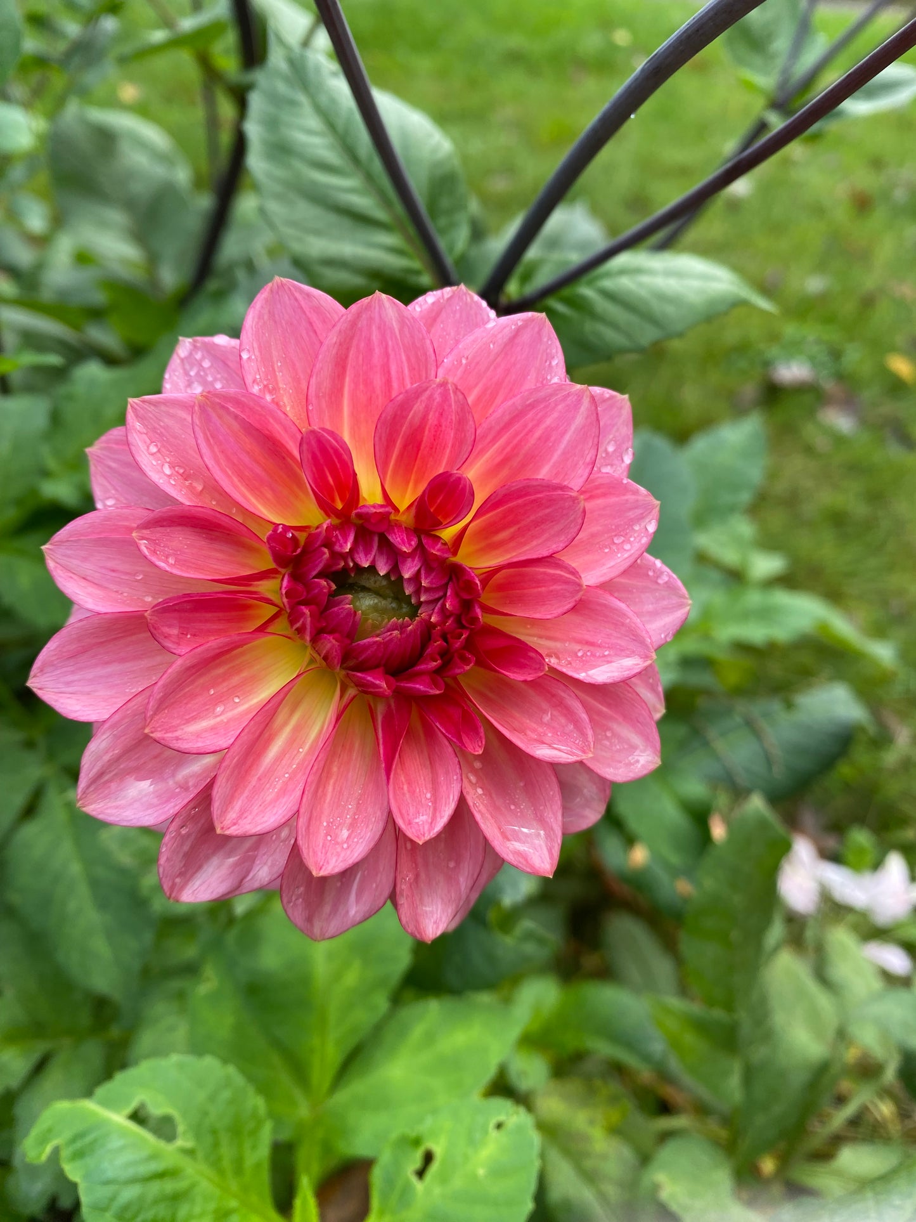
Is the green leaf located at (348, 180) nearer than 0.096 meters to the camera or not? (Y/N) N
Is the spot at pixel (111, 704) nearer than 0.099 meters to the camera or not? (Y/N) N
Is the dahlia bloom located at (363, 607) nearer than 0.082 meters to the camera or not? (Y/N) N
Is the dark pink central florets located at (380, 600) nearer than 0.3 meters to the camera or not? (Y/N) Y
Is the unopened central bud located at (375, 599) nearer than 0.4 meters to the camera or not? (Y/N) Y
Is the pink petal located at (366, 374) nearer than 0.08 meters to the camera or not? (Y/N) N
